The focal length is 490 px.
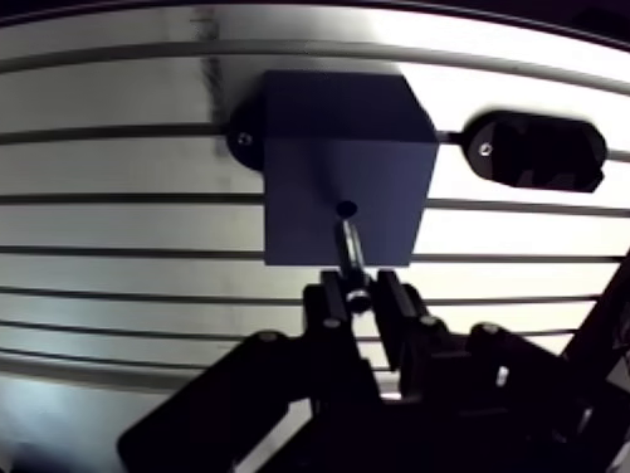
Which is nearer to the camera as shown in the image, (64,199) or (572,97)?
(572,97)

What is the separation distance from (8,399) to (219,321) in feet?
1.071

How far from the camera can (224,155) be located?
10.91 inches

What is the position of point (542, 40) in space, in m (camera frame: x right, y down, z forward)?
(0.129, -0.108, 0.233)

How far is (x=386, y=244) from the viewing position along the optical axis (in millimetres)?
235

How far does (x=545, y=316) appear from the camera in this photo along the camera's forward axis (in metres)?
0.403

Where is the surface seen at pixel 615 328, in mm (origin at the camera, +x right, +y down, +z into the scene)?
(1511, 450, 2041)

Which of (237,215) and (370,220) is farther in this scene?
(237,215)

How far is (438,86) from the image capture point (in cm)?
25.3

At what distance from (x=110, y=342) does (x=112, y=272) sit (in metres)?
0.101

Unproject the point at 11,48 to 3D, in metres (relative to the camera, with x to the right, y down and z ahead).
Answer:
(-0.167, -0.107, 0.216)

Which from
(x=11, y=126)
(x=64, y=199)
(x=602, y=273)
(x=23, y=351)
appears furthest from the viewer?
(x=23, y=351)

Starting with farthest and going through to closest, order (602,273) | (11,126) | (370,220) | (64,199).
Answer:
(602,273), (64,199), (11,126), (370,220)

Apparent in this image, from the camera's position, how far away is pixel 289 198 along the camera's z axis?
213mm

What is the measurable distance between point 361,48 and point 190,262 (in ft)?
0.624

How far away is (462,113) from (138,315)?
29.0cm

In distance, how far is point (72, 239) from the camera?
317mm

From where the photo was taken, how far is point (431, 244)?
334 millimetres

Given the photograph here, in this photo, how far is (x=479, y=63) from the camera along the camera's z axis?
24.9 centimetres

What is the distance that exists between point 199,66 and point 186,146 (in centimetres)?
5.2

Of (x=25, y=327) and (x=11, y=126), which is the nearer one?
(x=11, y=126)

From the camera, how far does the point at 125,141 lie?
0.266 m

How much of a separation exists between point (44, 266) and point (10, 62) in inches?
6.64
